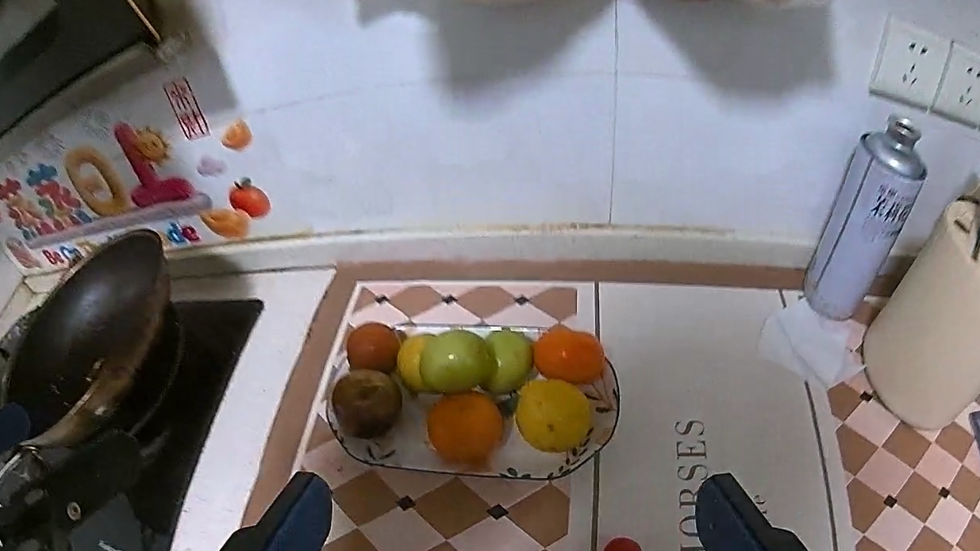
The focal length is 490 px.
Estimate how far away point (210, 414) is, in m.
0.484
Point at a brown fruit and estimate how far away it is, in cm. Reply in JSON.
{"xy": [363, 399], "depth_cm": 40.9}
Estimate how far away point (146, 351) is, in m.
0.403
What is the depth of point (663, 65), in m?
0.377
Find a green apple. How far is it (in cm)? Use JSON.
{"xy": [455, 364], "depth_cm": 39.4}
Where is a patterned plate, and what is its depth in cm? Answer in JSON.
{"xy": [402, 449], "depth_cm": 43.6}
